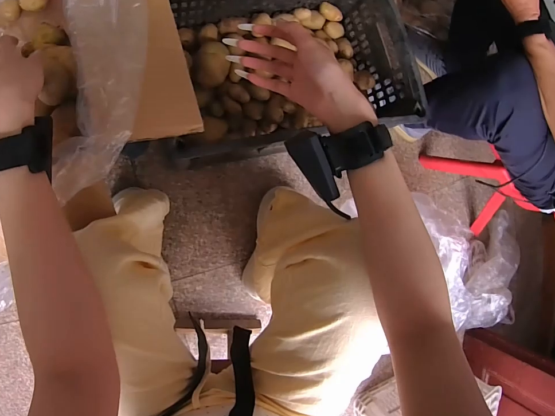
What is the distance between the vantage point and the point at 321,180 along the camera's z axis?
1.119ft

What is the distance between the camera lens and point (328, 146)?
0.33 meters

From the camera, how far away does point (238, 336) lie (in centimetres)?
54.8

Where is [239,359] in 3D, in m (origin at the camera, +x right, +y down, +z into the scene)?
(-0.047, 0.223, 0.488)

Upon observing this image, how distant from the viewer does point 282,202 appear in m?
0.63

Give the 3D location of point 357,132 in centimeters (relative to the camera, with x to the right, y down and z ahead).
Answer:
(7.5, -6.6, 31.0)

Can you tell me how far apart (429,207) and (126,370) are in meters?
0.74

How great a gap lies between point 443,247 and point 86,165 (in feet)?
2.32

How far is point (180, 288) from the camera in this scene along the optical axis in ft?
2.53

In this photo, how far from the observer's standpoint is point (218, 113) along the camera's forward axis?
72.8cm

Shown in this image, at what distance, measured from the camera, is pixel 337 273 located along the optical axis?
0.36m

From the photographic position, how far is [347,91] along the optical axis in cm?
30.3

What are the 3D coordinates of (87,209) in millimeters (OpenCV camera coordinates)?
(-204, 2, 343)

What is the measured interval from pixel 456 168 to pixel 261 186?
643 millimetres

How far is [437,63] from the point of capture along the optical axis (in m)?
0.87
